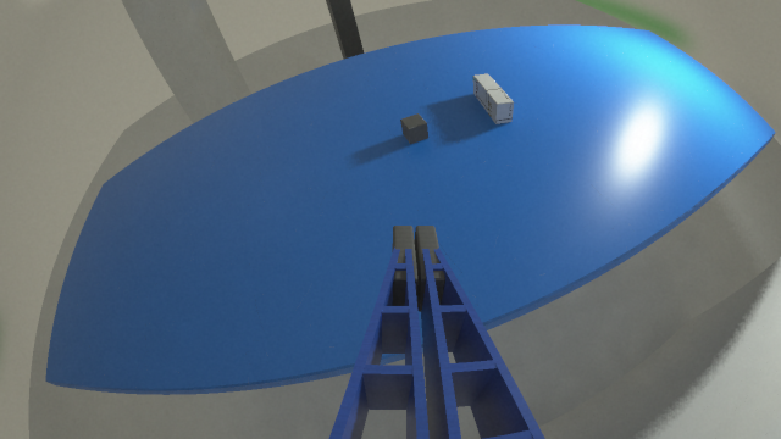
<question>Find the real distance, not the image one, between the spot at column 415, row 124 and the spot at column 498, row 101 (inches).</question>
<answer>4 in</answer>
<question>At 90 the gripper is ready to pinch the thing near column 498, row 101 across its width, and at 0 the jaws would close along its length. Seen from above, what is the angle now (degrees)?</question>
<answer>82 deg</answer>
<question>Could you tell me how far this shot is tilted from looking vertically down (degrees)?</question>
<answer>37 deg</answer>
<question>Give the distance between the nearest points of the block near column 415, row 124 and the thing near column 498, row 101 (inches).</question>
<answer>3 in</answer>
